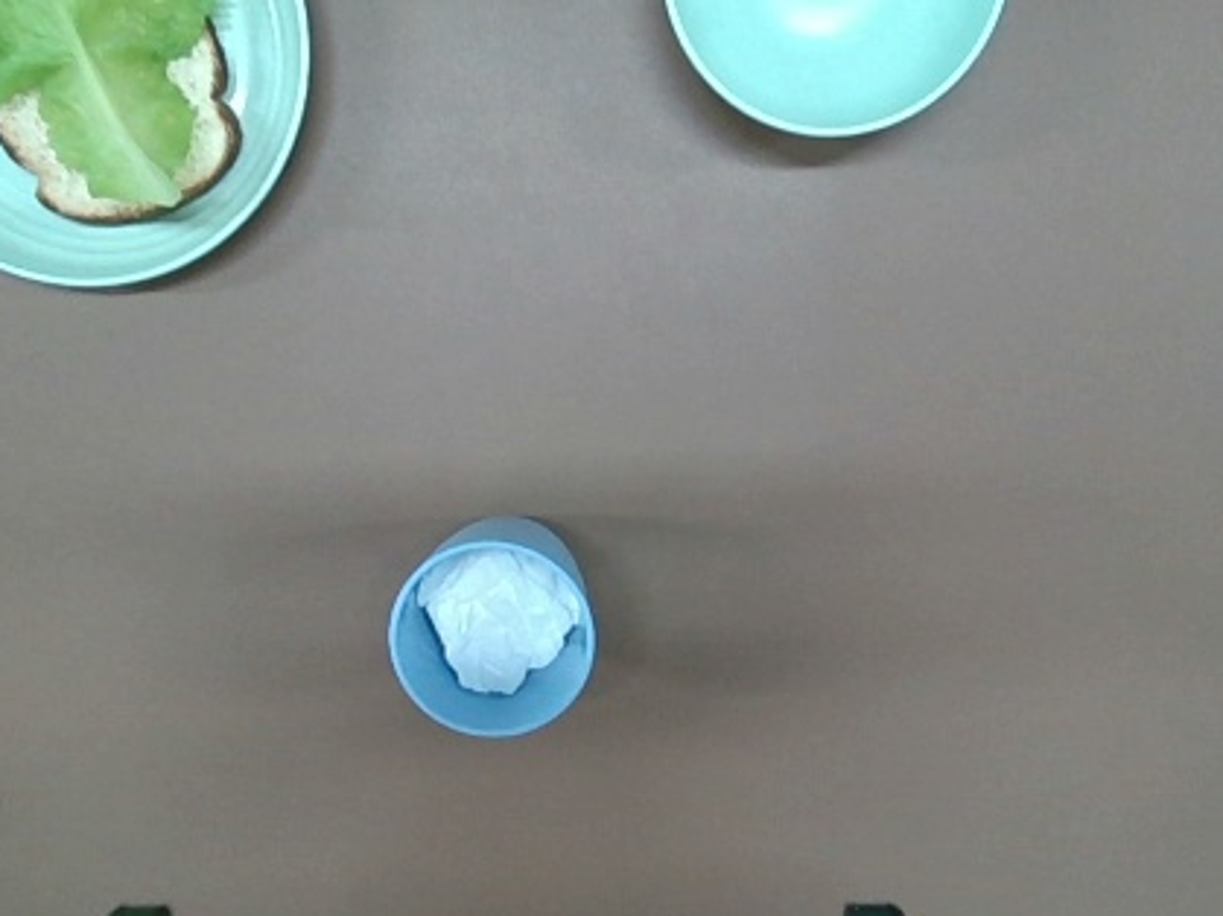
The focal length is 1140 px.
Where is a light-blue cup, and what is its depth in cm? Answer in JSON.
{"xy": [488, 716], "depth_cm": 45.5}
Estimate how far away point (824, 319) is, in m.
0.512
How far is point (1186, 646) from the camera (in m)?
0.542
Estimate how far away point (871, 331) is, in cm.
51.3
